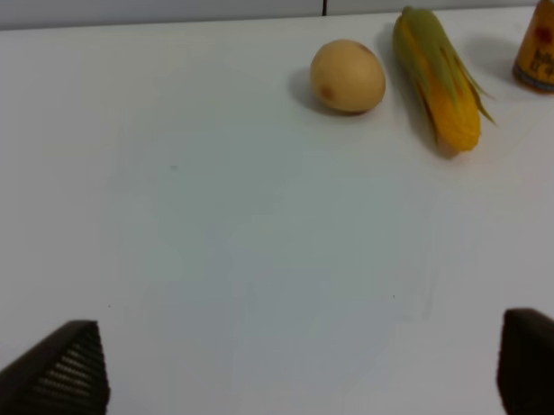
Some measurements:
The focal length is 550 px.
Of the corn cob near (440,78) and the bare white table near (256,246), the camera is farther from the corn cob.
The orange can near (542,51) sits 50.4 centimeters from the camera.
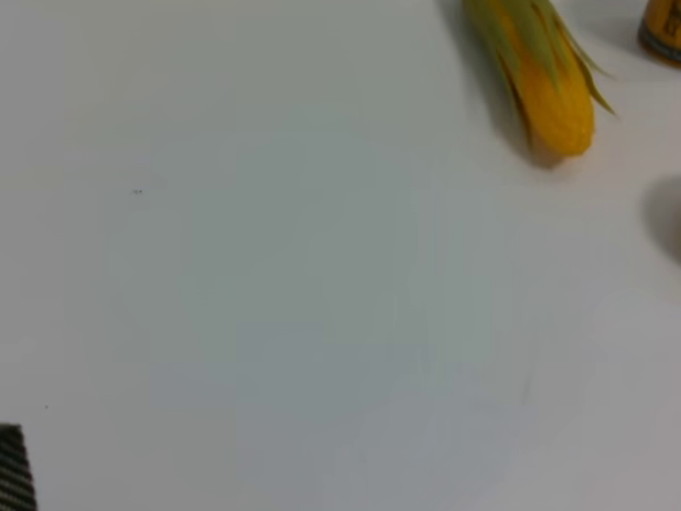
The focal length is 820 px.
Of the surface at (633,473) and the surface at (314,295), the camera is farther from the surface at (314,295).
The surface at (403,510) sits 36.1 centimeters from the camera.
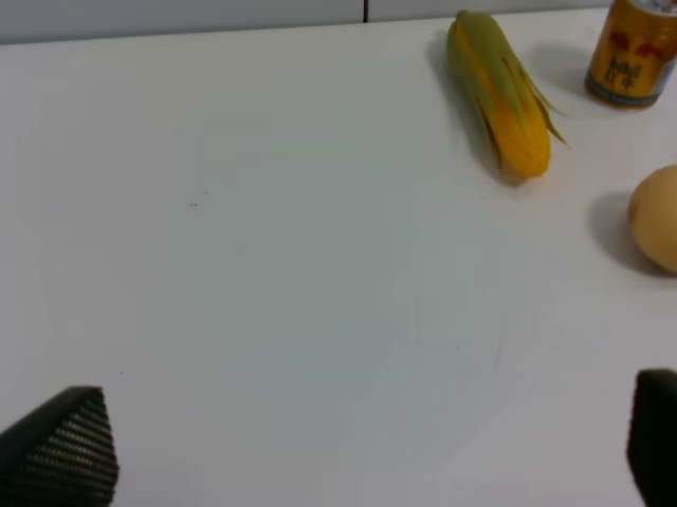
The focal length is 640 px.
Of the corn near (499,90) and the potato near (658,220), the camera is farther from the corn.
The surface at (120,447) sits 36.2 centimeters from the camera.
